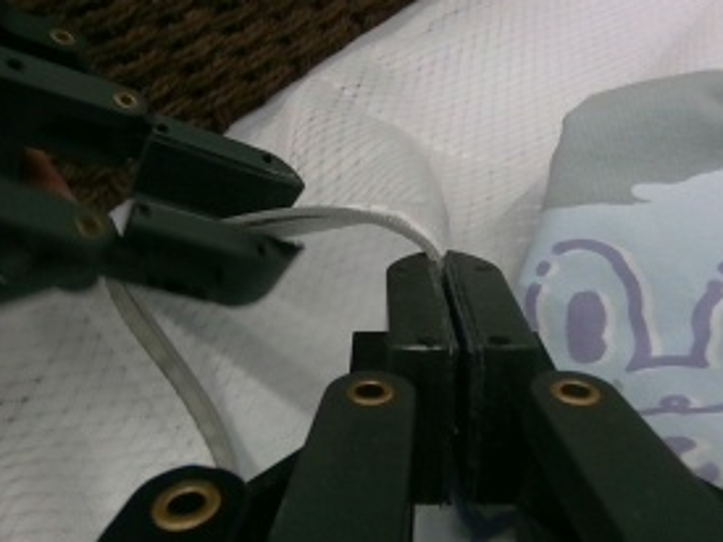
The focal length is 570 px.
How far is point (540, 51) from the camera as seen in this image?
0.276 metres

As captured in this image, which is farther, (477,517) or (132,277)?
(132,277)

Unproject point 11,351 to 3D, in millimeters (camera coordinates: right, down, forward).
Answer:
(-111, 26, 188)

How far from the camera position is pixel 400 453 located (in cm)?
6.1

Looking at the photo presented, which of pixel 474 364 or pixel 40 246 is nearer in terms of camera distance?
pixel 474 364

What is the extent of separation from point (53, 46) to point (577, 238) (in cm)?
15.3

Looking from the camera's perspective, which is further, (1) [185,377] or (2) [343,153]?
(2) [343,153]

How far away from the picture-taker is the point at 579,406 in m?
0.067

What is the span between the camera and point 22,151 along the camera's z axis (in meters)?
0.143

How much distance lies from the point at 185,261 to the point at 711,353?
0.140 meters

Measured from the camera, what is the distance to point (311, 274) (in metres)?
0.202

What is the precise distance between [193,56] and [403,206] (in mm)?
111

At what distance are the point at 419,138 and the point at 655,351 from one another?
0.134 meters

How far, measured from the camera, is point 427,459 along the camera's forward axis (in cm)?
7.9

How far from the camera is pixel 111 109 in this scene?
5.48 inches

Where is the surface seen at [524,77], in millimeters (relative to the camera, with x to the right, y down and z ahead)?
(77, -91, 265)

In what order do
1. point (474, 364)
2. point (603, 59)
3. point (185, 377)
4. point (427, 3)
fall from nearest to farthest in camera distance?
point (474, 364) < point (185, 377) < point (603, 59) < point (427, 3)

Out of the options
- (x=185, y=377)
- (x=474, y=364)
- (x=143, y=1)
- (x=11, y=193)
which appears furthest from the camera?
(x=143, y=1)

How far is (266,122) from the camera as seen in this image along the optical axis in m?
0.268

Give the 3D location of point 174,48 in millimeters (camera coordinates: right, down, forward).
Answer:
(-76, -91, 236)

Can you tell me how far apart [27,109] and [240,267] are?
0.201 ft

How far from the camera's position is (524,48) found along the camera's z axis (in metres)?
0.280

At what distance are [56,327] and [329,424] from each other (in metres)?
0.159
